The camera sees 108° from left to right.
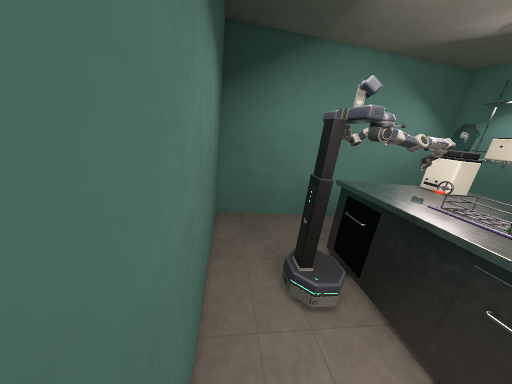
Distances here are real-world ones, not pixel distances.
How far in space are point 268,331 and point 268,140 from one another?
92.15 inches

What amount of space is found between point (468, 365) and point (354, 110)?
58.36 inches

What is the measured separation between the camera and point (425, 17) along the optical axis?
75.55 inches

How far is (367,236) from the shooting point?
1.679m

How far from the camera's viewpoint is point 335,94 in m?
2.789

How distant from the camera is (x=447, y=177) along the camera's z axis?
1907 millimetres

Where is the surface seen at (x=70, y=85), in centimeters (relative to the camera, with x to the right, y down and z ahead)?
(-13.0, -7.4, 13.2)

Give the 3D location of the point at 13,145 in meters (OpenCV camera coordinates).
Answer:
(-0.127, -0.024, 0.099)

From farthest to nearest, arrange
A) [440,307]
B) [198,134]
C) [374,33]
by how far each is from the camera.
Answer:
[374,33] → [440,307] → [198,134]

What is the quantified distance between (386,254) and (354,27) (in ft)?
8.339

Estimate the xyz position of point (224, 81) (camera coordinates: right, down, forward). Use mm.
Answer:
(-423, -1484, 2531)

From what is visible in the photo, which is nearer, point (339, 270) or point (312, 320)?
point (312, 320)

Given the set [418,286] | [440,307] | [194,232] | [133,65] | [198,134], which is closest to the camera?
[133,65]

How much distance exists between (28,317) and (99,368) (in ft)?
0.408

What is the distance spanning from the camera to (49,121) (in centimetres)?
11.8

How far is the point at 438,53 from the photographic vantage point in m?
2.582

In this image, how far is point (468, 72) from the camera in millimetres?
2971

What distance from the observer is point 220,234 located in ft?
8.004

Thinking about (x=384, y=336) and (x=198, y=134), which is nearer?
(x=198, y=134)

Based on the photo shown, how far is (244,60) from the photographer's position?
8.164 ft

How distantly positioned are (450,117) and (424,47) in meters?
1.423

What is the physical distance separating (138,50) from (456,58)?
4207mm

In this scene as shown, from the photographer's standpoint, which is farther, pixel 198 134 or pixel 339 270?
pixel 339 270
